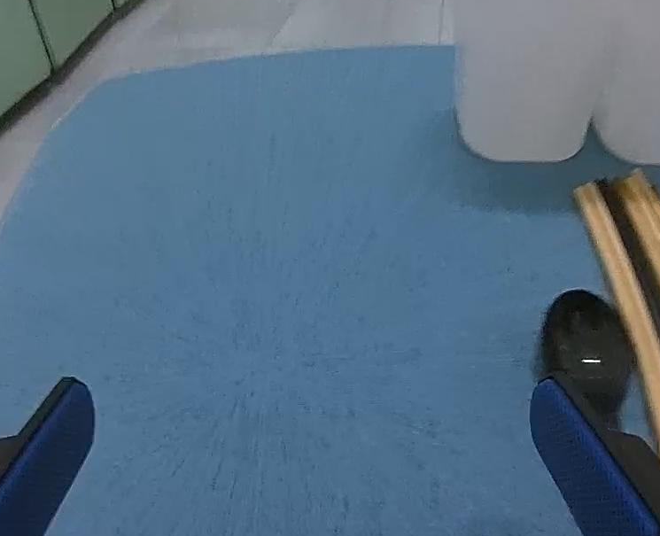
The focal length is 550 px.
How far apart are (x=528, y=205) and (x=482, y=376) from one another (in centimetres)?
8.8

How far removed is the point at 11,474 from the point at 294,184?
0.186 meters

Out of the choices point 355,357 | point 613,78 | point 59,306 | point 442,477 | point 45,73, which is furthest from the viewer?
point 45,73

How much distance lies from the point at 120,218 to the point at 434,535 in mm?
186

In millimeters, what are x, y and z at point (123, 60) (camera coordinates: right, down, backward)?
(-633, -628, -1492)

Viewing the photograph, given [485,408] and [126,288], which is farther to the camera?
[126,288]

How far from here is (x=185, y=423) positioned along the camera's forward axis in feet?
0.548

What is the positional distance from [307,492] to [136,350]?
81 mm

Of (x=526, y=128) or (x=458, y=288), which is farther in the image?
(x=526, y=128)

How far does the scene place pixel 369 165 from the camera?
247 mm

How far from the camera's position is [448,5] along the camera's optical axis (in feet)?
5.212

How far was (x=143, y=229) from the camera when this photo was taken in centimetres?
22.9

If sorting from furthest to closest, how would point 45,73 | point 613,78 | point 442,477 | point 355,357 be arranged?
point 45,73, point 613,78, point 355,357, point 442,477

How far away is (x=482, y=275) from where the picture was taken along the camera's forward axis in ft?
0.655

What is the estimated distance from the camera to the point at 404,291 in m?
0.198

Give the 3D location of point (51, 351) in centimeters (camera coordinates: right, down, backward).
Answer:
(-10.6, 3.4, -18.7)

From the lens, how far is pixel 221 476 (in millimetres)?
155

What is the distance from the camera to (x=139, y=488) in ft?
0.497

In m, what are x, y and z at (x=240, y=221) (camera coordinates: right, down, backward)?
(-0.038, -0.019, -0.228)

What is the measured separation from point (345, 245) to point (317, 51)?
6.79 inches

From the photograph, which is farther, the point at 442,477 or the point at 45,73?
the point at 45,73

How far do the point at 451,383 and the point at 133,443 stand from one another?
10.5cm

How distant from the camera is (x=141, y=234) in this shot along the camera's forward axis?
22.7 cm
